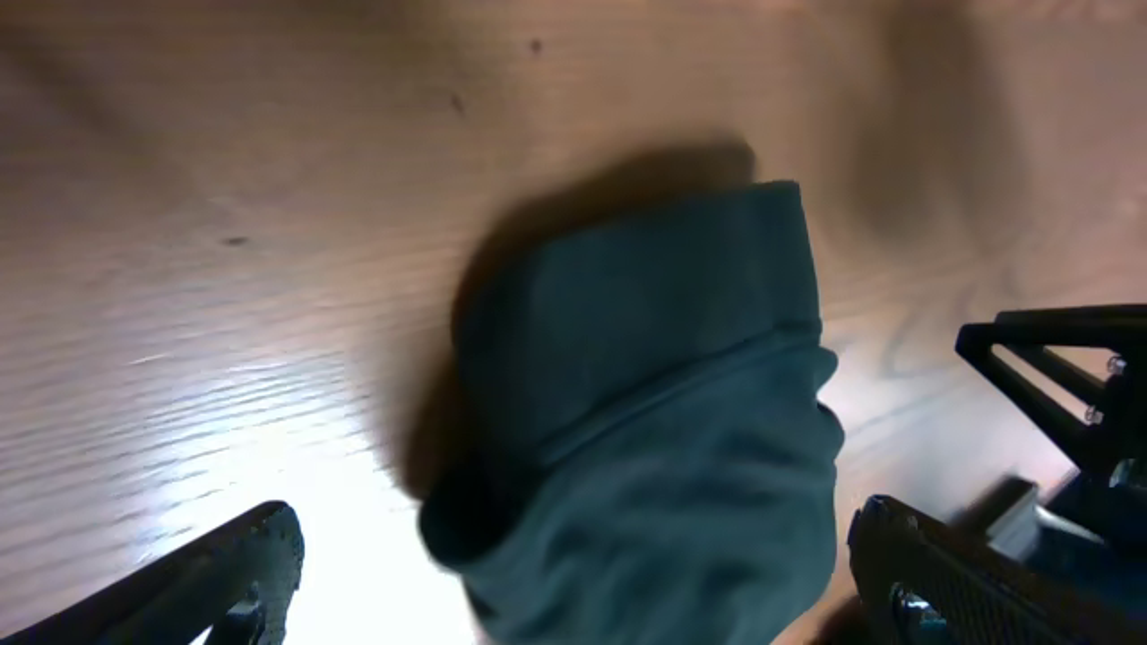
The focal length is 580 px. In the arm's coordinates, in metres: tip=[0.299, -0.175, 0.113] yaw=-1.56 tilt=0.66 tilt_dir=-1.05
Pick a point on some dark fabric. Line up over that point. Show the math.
Dark fabric: at (631, 527)
Spot straight below the gripper: (368, 374)
Offset right in the image ≈ 0.076 m
Offset up in the image ≈ -0.057 m
Image right, in the arm's axes = (cos(yaw), sin(yaw)) = (cos(-1.56), sin(-1.56)) = (0.011, -1.000)
Image up, in the arm's axes = (-sin(yaw), cos(yaw)) = (1.000, 0.011)
Move = offset right × image right + offset up × image up = 0.076 × (0.011, -1.000) + (-0.057) × (1.000, 0.011) = (-0.056, -0.077) m
New position = tip + move = (0.299, -0.175) + (-0.056, -0.077) = (0.243, -0.252) m
Length of the move = √((-0.056)² + (-0.077)²) = 0.095 m
Already lined up (within 0.02 m)? 0.095 ≥ 0.02, so no
